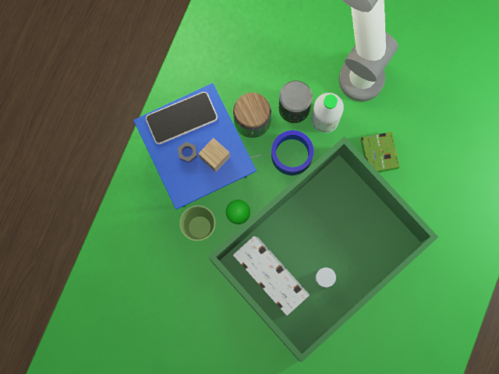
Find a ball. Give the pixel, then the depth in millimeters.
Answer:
[238, 212], 1978 millimeters

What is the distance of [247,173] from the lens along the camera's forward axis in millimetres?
1929

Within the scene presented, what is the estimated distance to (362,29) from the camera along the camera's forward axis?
67.53 inches

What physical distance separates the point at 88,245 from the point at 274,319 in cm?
45.9

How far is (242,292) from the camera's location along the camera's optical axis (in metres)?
1.884

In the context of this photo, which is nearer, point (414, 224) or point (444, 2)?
point (414, 224)

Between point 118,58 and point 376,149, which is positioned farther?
point 118,58

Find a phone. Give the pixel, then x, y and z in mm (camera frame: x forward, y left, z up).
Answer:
[181, 118], at (1944, 151, 152)

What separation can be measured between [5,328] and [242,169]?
1.074 metres

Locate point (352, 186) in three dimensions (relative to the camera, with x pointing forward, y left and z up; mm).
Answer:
(2040, -239, 1)

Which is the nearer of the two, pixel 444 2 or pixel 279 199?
pixel 279 199

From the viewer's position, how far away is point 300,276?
2.005 m

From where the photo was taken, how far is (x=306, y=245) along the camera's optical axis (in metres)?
2.017

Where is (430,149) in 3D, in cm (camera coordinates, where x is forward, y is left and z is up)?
(205.6, -42.4, 8.8)

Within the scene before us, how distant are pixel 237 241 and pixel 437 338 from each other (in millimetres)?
503

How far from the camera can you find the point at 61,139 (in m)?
2.695

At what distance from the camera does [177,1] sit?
9.085ft

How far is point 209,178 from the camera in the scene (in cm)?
192.8

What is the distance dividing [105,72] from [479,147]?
1221mm
